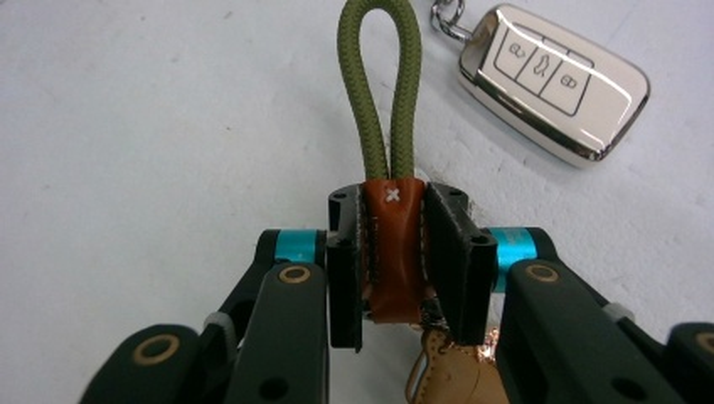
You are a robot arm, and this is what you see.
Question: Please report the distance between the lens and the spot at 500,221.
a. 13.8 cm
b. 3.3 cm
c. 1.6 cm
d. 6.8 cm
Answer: a

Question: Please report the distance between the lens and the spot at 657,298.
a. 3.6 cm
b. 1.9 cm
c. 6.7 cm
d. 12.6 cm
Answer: d

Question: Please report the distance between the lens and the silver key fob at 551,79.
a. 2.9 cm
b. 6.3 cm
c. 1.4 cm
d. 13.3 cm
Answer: d

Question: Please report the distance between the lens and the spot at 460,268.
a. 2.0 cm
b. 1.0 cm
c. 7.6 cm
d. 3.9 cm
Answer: c

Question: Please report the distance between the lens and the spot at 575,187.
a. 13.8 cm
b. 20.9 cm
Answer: a

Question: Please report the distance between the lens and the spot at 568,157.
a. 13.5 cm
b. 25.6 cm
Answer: a

